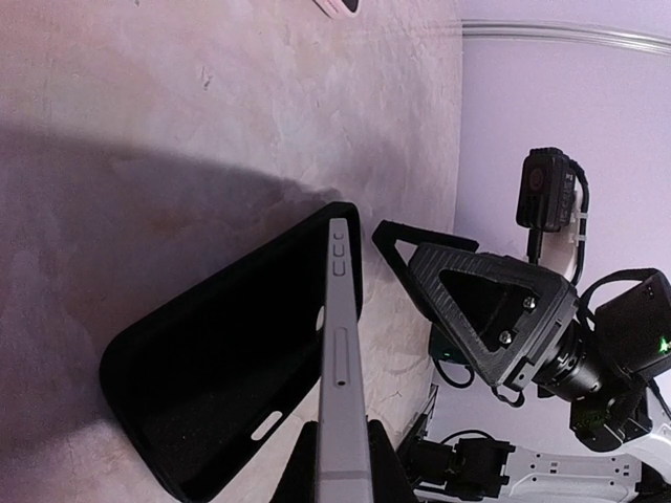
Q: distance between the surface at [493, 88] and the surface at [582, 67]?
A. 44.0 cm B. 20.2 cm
B. 20.2 cm
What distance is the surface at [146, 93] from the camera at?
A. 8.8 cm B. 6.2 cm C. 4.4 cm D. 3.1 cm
A. 8.8 cm
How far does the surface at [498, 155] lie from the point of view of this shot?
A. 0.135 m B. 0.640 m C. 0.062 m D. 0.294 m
B. 0.640 m
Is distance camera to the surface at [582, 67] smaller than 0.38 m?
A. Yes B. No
B. No
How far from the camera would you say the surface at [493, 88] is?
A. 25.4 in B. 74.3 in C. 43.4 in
A. 25.4 in
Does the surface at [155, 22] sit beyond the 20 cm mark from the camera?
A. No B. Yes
A. No
